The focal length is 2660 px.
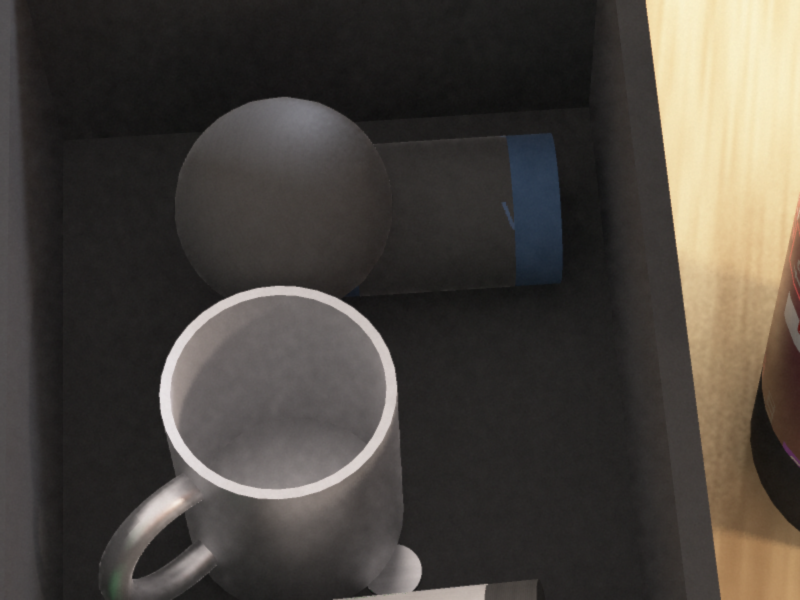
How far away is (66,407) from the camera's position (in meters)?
0.869

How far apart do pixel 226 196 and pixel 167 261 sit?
113 mm

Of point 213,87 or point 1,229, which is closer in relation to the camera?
point 1,229

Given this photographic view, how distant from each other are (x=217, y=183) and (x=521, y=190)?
0.111m

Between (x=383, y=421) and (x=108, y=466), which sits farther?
(x=108, y=466)

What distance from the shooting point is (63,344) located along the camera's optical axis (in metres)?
0.880

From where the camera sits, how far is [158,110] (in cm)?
90.4

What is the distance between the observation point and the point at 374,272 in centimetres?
85.3

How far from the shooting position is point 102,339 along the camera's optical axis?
0.881m

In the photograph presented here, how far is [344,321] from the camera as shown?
2.579 ft

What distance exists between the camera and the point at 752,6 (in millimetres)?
941

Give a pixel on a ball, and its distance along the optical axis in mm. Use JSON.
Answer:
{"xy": [283, 200], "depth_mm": 781}

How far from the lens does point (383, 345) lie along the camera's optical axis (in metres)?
0.776

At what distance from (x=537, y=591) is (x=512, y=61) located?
0.206 m

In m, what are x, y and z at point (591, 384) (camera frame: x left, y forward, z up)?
(-0.063, 0.869, -0.028)

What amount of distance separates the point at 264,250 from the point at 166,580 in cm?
10.7

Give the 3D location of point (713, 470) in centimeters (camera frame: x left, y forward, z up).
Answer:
(-10.1, 85.6, -5.5)

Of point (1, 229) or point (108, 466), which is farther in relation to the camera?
point (108, 466)
